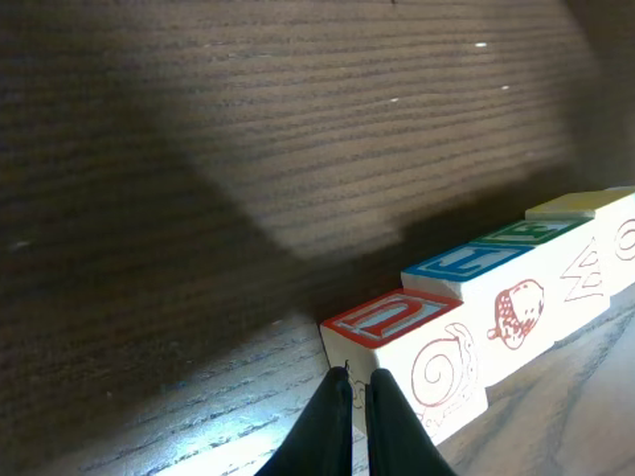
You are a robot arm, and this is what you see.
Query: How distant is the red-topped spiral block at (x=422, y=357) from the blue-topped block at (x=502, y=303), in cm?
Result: 2.9 cm.
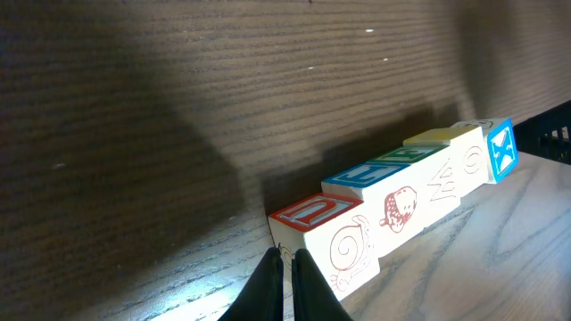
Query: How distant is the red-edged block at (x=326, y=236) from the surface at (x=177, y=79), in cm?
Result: 7.7 cm.
